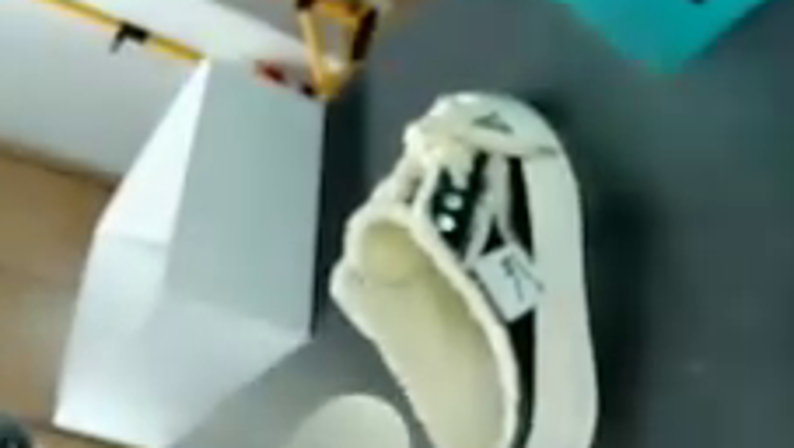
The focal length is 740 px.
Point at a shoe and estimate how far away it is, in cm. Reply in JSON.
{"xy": [463, 253], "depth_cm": 35.5}
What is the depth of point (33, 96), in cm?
184.5
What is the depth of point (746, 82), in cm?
33.0
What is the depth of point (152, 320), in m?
0.61
